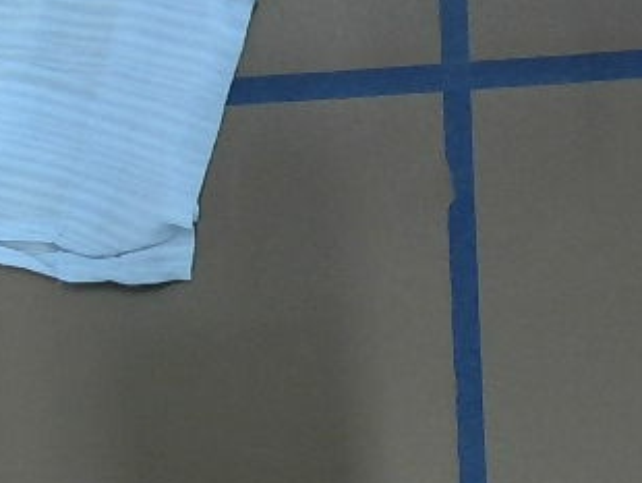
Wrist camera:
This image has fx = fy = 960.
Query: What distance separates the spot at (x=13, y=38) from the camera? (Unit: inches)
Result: It's about 14 inches away.
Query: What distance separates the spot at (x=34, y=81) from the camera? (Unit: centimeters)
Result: It's about 37 centimeters away.
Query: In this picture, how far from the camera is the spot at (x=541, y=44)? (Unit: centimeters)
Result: The spot at (x=541, y=44) sits about 34 centimeters away.
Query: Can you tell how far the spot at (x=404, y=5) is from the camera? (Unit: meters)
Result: The depth is 0.35 meters.
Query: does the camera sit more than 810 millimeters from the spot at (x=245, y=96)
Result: no
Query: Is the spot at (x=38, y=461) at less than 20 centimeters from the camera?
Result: no
